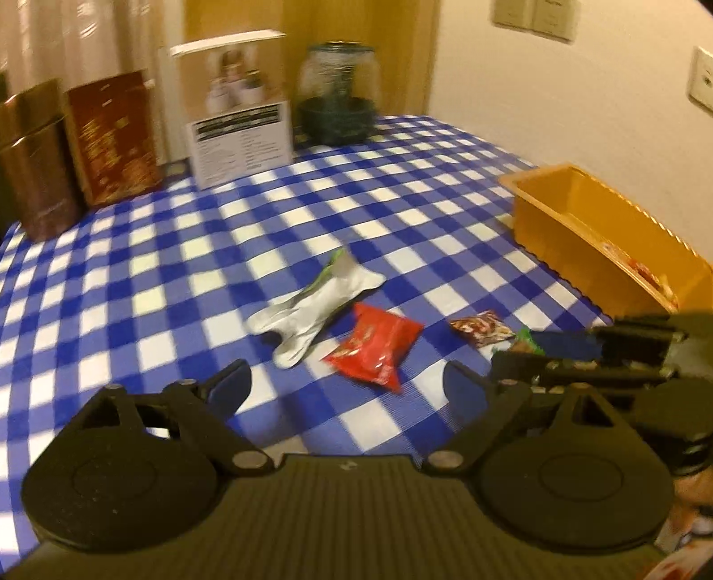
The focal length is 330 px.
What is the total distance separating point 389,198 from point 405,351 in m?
0.212

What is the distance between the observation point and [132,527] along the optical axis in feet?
0.114

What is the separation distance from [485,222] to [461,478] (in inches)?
13.43

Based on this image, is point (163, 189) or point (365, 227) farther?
point (163, 189)

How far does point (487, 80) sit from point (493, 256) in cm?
44.3

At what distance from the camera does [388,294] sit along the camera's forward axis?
26.4 centimetres

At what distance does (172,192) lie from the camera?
369 mm

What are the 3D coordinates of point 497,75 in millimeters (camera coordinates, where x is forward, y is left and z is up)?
(493, -270, 402)

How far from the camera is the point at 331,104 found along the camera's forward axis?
0.436m

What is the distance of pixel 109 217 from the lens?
322 mm

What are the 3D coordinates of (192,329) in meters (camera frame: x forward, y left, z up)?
(0.224, 0.120, -0.029)

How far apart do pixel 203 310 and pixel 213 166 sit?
22.2 centimetres

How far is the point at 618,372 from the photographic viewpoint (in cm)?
11.3

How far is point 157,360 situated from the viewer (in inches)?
7.85

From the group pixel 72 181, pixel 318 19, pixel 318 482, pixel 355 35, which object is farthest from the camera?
pixel 355 35

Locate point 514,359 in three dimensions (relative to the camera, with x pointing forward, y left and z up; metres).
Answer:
(0.175, -0.091, -0.040)

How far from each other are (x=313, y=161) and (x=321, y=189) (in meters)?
0.089

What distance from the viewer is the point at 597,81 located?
0.345m

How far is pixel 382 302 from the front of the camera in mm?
257

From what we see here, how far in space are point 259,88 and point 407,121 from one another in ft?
1.235

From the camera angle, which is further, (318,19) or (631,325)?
(318,19)

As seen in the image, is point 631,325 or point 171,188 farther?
point 171,188

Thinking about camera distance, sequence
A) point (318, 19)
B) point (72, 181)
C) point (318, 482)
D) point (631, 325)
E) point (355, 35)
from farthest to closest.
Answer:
point (355, 35) → point (318, 19) → point (72, 181) → point (631, 325) → point (318, 482)
